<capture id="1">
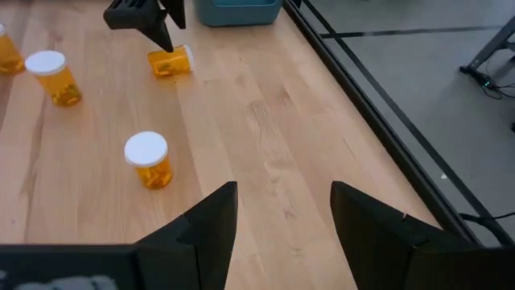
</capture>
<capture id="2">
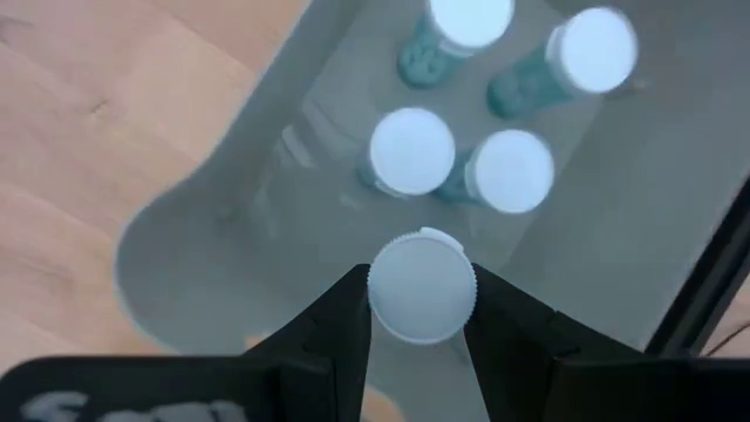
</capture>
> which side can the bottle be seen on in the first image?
Left.
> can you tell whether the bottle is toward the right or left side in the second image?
Right.
